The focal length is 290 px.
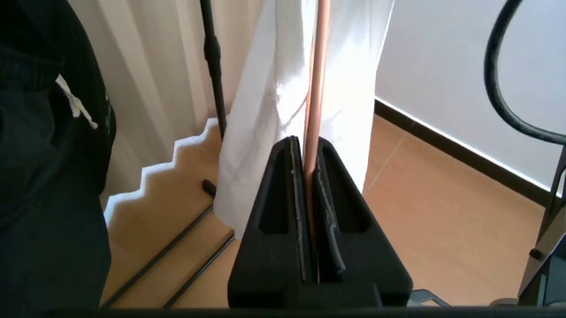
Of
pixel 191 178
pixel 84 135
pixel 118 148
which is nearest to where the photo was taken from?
pixel 84 135

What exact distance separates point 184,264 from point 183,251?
52 mm

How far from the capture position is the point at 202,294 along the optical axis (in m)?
1.036

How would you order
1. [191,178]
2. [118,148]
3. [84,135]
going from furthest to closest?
[191,178]
[118,148]
[84,135]

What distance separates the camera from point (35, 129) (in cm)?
31.1

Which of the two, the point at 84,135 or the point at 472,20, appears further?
the point at 472,20

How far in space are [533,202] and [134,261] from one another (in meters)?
1.760

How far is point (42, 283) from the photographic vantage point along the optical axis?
35.6 cm

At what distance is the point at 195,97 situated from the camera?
1.224m

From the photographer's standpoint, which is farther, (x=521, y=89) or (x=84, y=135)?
(x=521, y=89)

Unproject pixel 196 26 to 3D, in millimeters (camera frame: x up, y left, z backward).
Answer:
(484, 299, -1042)

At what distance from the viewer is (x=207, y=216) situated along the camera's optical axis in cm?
120.1

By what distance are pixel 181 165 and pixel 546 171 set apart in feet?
5.248

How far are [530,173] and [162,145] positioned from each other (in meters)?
1.606

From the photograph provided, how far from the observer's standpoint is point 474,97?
4.011 ft

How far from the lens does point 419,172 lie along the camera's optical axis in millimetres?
1413

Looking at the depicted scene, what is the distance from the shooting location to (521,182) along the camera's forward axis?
1.313m

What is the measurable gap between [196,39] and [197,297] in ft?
3.103

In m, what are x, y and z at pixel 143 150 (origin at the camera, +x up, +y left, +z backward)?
(0.035, 0.552, -1.173)

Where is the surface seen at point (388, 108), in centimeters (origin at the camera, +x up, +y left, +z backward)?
(27.5, -58.7, -155.0)

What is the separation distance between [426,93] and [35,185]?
1449mm

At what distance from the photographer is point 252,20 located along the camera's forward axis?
1.241m

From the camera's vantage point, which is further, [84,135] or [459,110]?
[459,110]
